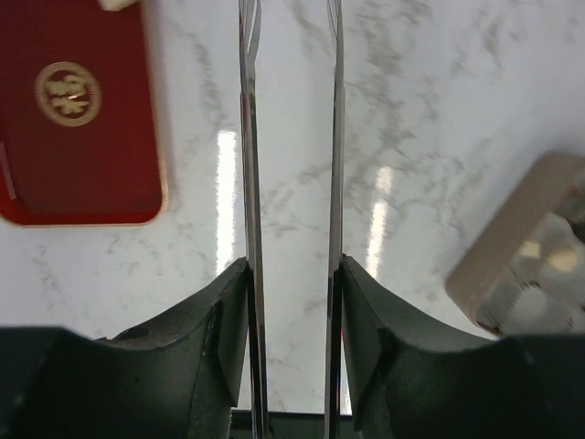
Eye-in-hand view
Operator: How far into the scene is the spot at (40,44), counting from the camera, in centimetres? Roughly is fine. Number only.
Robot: 31
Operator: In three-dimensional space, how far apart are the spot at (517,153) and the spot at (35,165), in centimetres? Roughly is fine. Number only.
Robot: 47
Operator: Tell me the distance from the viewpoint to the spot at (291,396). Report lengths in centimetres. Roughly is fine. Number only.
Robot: 43
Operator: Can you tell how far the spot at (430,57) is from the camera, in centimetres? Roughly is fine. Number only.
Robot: 33
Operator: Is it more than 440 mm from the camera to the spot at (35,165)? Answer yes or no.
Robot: No.
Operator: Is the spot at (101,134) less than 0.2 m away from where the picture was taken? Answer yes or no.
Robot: No.
